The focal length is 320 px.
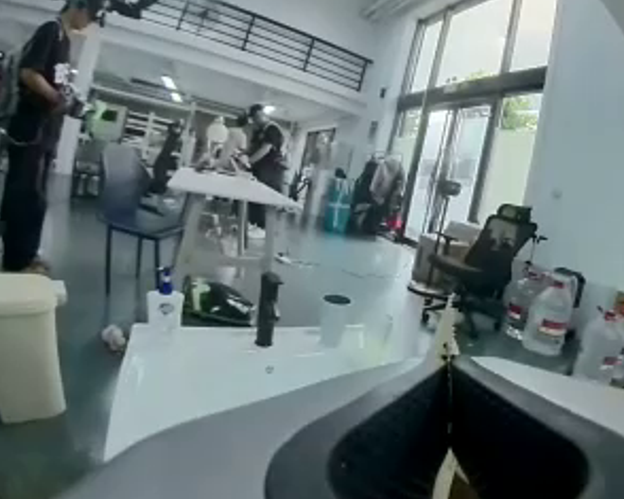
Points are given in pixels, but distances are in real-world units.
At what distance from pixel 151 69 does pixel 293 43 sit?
126.36 inches

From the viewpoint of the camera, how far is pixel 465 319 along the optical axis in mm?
2133

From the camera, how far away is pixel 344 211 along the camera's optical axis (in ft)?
17.133

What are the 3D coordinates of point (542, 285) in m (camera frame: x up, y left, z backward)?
(-0.316, -1.592, -1.899)

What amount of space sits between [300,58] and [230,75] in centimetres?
142.6

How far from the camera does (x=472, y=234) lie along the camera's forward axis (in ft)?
10.511

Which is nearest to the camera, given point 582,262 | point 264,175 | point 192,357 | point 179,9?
point 192,357

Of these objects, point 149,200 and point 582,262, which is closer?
point 582,262

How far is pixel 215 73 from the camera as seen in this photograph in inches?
228.11

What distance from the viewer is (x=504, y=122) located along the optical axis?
10.731ft

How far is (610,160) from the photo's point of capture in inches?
71.59

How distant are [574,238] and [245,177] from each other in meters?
2.646

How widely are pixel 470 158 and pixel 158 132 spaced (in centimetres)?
766.2

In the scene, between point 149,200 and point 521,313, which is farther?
point 149,200

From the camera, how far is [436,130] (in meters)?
4.512

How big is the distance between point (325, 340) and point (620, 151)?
2765 millimetres

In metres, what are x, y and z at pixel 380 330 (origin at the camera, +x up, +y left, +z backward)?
(-0.213, -0.169, -0.831)

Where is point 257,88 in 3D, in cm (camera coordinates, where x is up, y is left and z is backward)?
(342.5, 134.9, -681.1)

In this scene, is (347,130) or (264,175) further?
(347,130)

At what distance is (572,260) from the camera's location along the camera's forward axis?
7.150 feet

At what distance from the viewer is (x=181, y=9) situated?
207.01 inches

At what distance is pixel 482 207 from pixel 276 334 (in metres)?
3.539

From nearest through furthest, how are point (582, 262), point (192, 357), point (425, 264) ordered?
1. point (192, 357)
2. point (582, 262)
3. point (425, 264)
